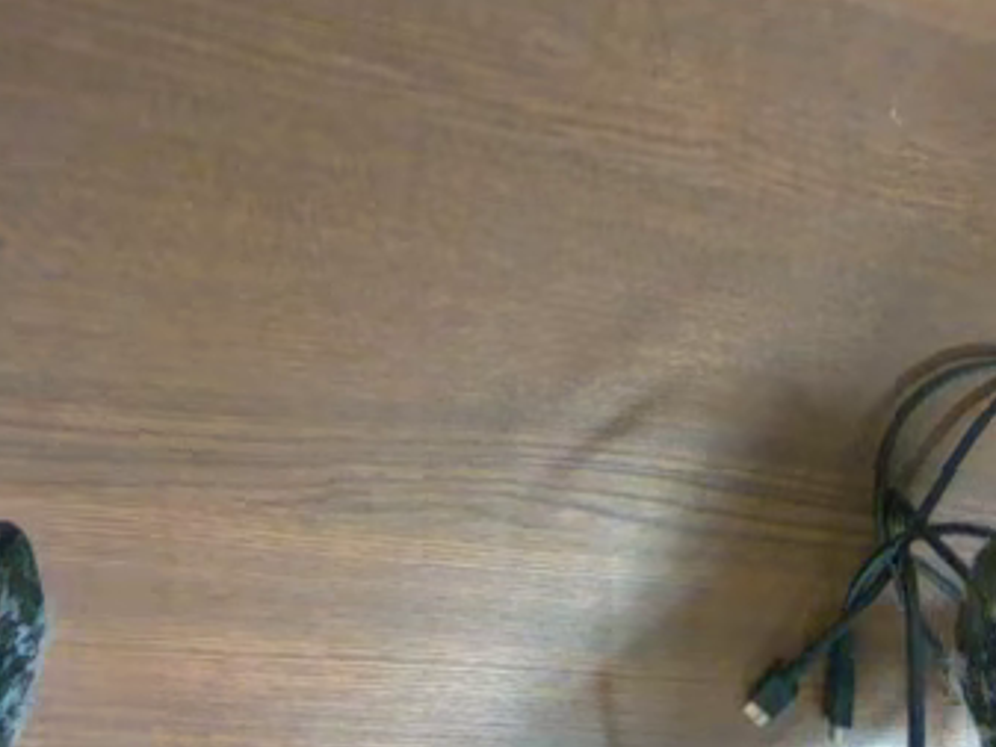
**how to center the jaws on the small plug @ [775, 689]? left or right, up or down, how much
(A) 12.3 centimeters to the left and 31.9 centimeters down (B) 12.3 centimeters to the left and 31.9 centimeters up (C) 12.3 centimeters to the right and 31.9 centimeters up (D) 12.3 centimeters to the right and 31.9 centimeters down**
(D) 12.3 centimeters to the right and 31.9 centimeters down

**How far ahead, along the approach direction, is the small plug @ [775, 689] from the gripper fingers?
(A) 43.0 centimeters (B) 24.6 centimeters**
(B) 24.6 centimeters

